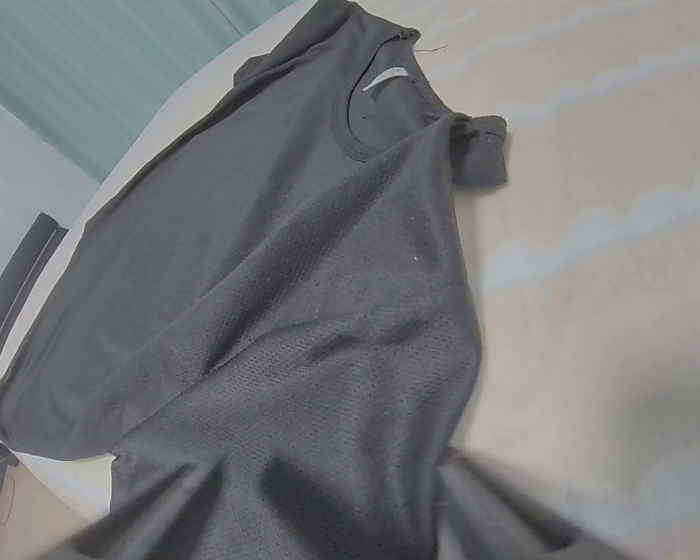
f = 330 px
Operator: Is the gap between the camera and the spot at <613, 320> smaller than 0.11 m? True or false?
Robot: True
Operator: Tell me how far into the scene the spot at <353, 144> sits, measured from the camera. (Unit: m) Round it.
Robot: 0.18 m
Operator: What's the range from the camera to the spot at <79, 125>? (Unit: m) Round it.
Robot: 1.74 m
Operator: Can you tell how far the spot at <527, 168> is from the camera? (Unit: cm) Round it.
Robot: 12 cm
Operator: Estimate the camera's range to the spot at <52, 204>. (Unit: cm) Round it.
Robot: 176 cm
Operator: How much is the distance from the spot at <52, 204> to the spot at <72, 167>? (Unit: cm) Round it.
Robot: 39 cm
